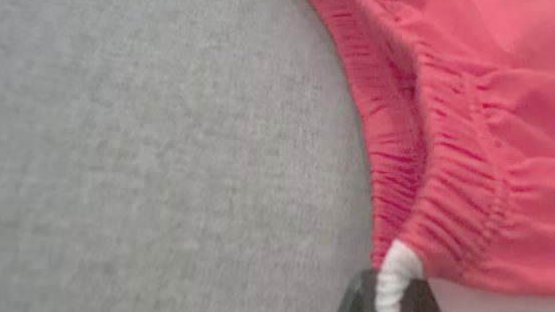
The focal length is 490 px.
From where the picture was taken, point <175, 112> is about 14.5 cm away.
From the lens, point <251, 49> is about 17.0 cm away.
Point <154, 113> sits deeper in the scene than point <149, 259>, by 2.7 cm.
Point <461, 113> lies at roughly 12.6 cm from the camera.
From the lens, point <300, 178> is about 13.8 cm away.
